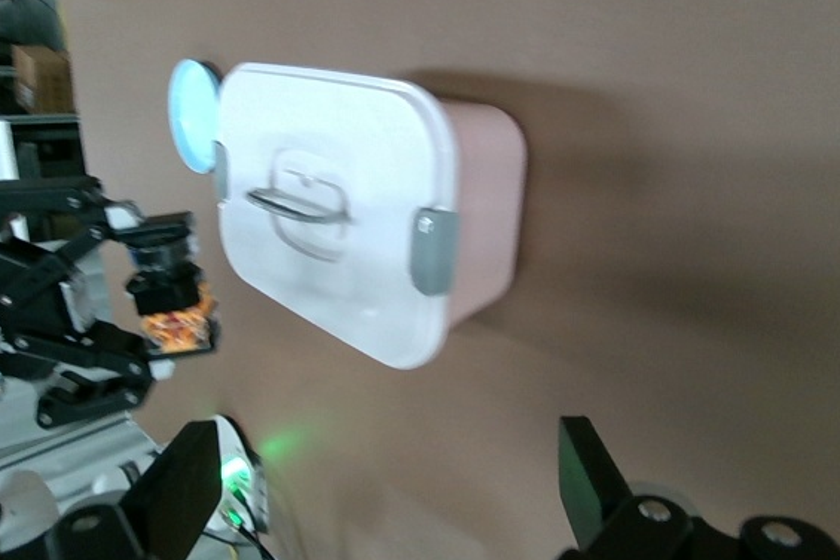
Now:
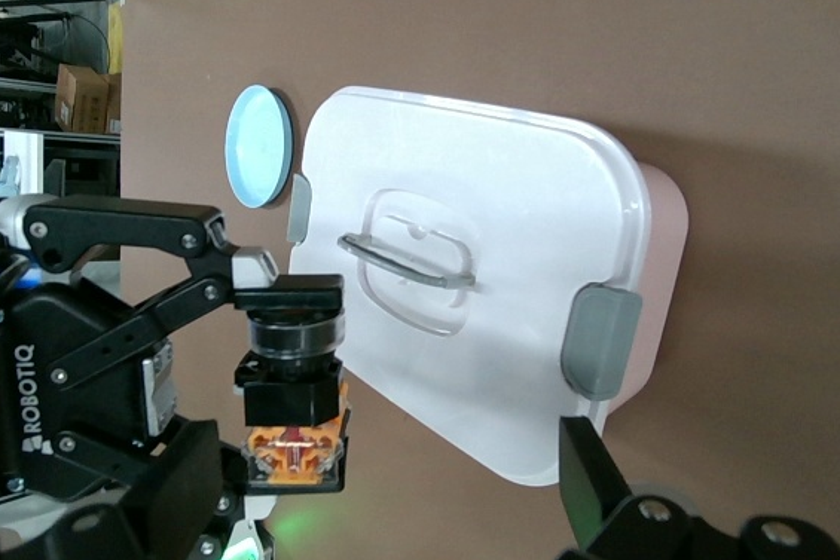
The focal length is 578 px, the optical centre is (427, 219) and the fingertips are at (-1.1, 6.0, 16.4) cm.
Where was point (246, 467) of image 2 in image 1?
[146, 344]
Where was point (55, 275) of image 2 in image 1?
out of view
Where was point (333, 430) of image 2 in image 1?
[196, 312]
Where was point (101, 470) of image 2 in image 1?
[50, 356]
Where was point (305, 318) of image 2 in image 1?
[165, 243]
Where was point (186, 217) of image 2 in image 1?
[69, 187]
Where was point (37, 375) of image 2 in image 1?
out of view
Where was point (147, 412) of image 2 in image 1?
[72, 317]
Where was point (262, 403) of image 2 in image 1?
[147, 301]
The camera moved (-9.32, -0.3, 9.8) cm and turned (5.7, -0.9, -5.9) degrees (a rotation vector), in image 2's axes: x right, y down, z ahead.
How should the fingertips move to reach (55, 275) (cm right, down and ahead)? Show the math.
Same point in image 1: out of view, so can't triangulate
Depth by eye ≈ 20.4 cm
Right of the camera ≈ -13.3 cm
Down from the camera ≈ 2.0 cm
Offset = (right, down, depth) − fingertips = (-13.3, 2.0, 20.4) − (-1.1, 6.0, 16.4) = (-12.2, -4.0, 4.0) cm
Would the fingertips close on that exact spot? no
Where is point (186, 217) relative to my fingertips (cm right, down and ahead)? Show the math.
Same point in image 1: (69, 187)
Lens distortion: small
With the camera's turn undone = (69, 187) rotated by (-5.7, 0.9, 5.9) degrees = (85, 209)
Disparity in x = 85 − 186 = -101 px
Pixels from centre = 85 − 427 = -342 px
Depth = (focal length × move right − pixels from centre × move ahead) ÷ disparity = (578 × (-9.32) − (-342) × 9.8) ÷ (-101) = (-5386.96 − (-3351.6)) ÷ (-101) = -2035.36 ÷ (-101) = 20.2 cm
Right of the camera = (x − centre x) × depth ÷ focal length = (186 − 427) × 20.2 ÷ 578 = -8.4 cm
Down from the camera = (y − centre y) × depth ÷ focal length = (217 − 219) × 20.2 ÷ 578 = -0.1 cm
Offset = (right, down, depth) − fingertips = (-8.4, -0.1, 20.2) − (-1.1, 6.0, 16.4) = (-7.3, -6.1, 3.8) cm
Would the fingertips close on that exact spot? no
